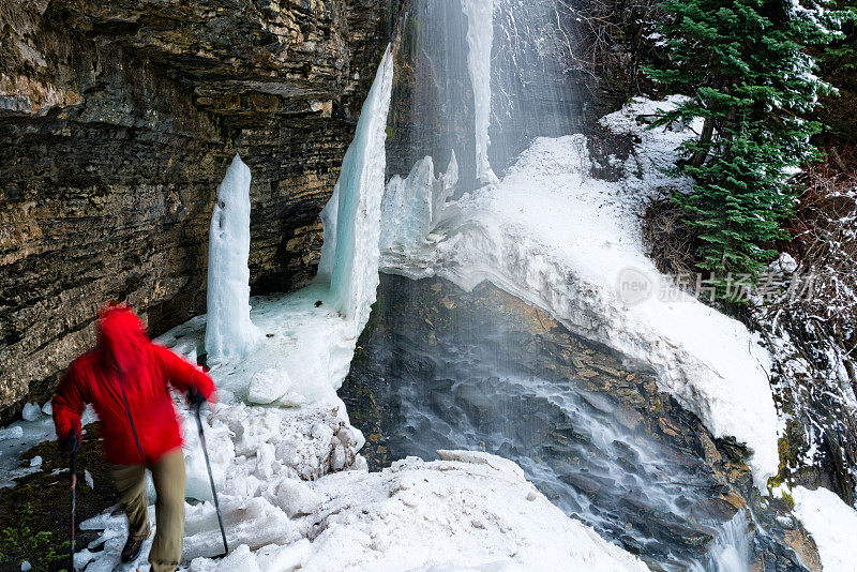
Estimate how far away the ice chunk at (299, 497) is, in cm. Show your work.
Endpoints: (281, 480), (314, 512)
Actual size ≈ 32.6 cm
Apparent size = √((314 − 281)² + (512 − 480)²) = 46 px
Focal length ≈ 460 px
Depth = focal length × actual size ÷ apparent size = 460 × 32.6 ÷ 46 = 326.0 cm
